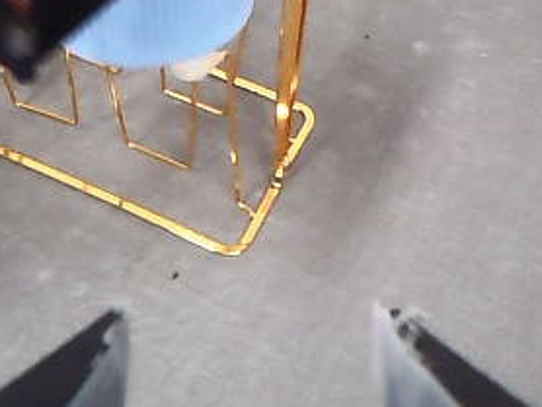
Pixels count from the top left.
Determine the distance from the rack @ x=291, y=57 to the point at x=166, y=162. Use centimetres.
I'd say 13.7 centimetres.

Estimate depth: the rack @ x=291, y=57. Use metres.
It's 0.448 metres away.

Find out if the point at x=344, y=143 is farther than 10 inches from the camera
Yes.

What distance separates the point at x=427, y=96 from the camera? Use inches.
The point at x=427, y=96 sits about 23.6 inches away.

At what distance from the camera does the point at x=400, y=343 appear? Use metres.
Maybe 0.120 metres.

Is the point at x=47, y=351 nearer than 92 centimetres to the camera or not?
Yes.

